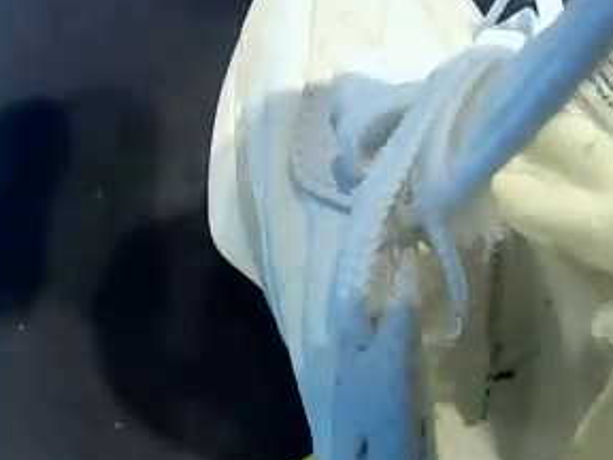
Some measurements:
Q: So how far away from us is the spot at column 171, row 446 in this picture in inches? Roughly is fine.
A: 7 inches
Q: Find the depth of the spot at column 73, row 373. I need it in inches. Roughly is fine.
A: 7 inches
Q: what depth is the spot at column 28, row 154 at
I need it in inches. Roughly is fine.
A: 7 inches
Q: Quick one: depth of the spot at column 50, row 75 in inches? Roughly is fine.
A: 8 inches
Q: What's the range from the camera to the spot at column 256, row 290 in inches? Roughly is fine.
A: 7 inches
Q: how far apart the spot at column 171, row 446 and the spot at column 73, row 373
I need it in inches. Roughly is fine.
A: 2 inches
